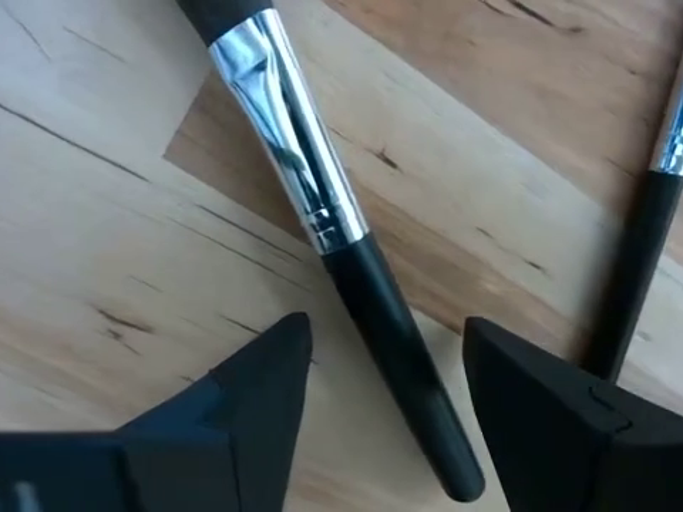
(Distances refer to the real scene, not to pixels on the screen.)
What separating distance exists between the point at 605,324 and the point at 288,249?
0.074 metres

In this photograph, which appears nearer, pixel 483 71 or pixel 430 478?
pixel 483 71

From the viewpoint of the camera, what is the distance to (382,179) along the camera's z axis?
93 mm

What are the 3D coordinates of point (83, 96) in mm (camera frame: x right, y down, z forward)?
(-48, -30, 87)

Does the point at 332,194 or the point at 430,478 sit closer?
the point at 332,194

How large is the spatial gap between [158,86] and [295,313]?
0.053 meters

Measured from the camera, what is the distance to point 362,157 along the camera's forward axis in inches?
3.62

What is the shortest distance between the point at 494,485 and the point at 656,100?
0.097 meters

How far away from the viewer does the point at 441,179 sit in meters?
0.094

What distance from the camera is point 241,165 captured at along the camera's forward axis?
0.092 meters

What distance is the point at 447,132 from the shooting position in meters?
0.091

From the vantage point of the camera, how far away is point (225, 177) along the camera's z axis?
3.62 inches

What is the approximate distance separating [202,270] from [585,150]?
83 mm

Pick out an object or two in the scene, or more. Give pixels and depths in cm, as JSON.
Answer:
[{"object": "silvery ferrule", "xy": [292, 130], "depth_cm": 8.5}]

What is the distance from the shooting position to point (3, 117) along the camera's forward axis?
8.7 centimetres

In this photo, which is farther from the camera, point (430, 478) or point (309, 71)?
point (430, 478)

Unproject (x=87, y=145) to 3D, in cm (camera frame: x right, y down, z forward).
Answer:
(-4.9, -2.1, 8.9)

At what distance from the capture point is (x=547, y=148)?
0.305 ft
